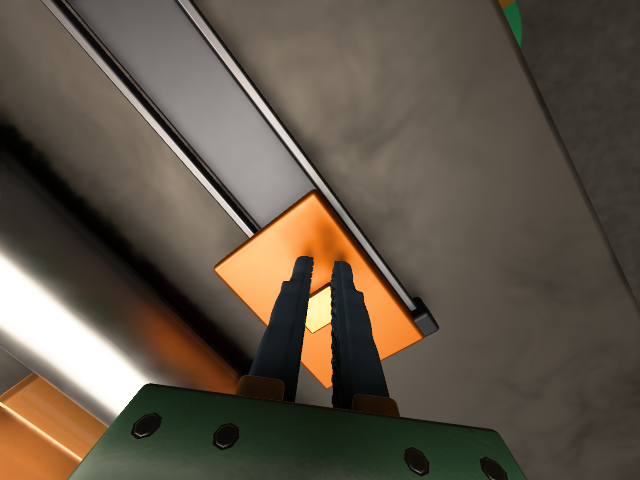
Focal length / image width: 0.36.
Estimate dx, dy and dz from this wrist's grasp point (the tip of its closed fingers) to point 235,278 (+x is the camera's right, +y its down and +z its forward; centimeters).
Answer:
(-6.3, 0.8, 1.2)

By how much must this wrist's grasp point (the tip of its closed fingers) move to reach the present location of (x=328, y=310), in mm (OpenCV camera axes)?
(4, 30, 8)

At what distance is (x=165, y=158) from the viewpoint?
18.5cm

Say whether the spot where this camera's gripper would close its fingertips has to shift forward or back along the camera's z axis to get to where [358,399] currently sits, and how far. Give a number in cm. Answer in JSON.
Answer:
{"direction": "back", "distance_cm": 9.9}

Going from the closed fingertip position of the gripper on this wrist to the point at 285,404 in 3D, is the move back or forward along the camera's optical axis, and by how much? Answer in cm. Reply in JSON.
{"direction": "back", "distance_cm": 11.2}

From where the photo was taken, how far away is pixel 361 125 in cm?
17.0

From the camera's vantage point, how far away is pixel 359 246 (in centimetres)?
17.2

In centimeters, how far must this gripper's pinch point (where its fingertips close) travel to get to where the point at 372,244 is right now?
4.4

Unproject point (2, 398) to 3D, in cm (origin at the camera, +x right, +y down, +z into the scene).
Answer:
(-26.0, 13.0, 20.3)

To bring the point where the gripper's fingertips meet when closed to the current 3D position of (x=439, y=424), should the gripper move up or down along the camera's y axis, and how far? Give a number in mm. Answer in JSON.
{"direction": "down", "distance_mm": 21}

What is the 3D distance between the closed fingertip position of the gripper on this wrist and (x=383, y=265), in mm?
48

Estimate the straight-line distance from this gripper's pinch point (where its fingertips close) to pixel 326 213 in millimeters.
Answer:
38

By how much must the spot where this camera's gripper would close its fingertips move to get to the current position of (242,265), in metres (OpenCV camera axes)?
(-0.057, -0.002, 0.009)

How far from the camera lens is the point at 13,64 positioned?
0.170 meters

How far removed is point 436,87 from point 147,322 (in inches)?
9.93

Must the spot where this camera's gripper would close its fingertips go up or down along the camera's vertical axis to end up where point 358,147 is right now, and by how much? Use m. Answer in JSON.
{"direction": "up", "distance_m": 0.085}

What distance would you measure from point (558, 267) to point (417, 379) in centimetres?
15.2

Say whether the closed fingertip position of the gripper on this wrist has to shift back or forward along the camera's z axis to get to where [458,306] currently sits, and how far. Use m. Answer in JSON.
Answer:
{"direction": "forward", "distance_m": 0.043}

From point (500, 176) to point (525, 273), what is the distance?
0.083 m

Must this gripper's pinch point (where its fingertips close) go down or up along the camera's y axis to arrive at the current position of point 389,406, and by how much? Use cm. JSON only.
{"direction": "down", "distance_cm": 2.5}
